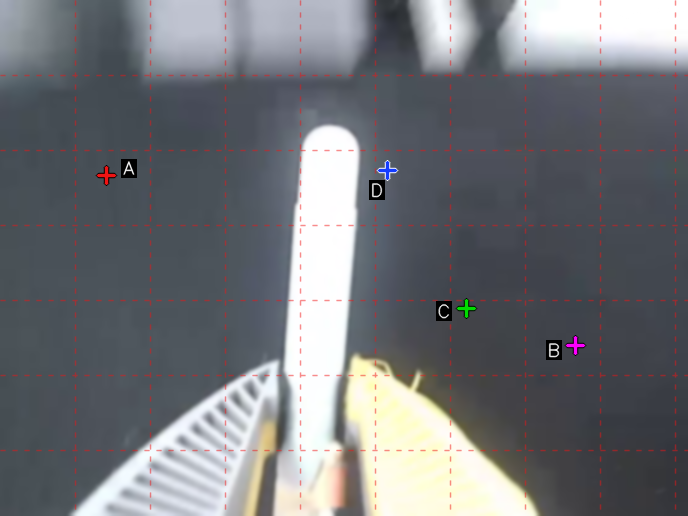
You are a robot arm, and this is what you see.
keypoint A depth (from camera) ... 12.8 inches
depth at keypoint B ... 13.1 inches
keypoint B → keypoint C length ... 2.6 inches
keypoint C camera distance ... 13.0 inches
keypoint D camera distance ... 14.2 inches
